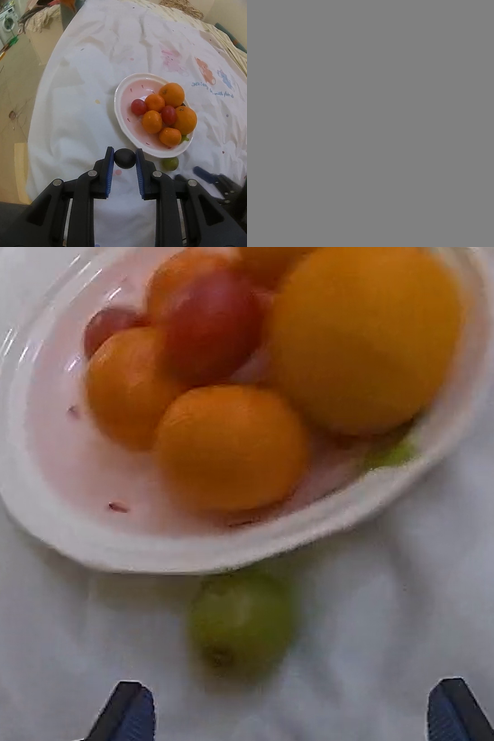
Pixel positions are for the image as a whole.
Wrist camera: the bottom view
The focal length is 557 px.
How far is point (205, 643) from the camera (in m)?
0.146
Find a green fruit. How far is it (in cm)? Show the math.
Position in the image: (241, 623)
Endpoints: (186, 624), (296, 624)
Span in pixels = 296 − 186 = 110 px
Actual span ≈ 3.0 cm
Depth = focal length × actual span / span in pixels = 557 × 3.0 / 110 = 15.2 cm
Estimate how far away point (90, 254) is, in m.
0.223
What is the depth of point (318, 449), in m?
0.168
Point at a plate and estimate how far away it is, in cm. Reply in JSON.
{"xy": [27, 483], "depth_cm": 17.8}
